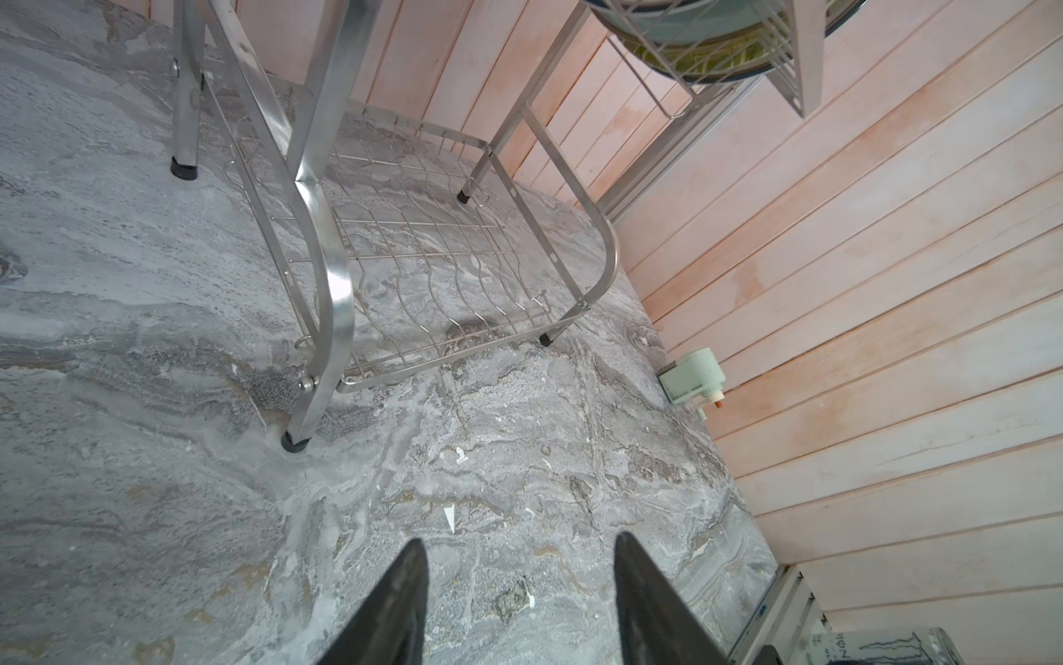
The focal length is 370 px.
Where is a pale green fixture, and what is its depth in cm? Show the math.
Location: (692, 380)
Edge pixels: (668, 397), (721, 369)
Span in the image = √((721 - 668)² + (397 - 369)²) = 60 px
True span ≈ 9.3 cm
Depth = focal length · true span / span in the image = 370 · 9.3 / 60 = 57.4 cm
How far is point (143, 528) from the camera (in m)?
0.193
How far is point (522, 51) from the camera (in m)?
0.537
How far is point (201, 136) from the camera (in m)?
0.329
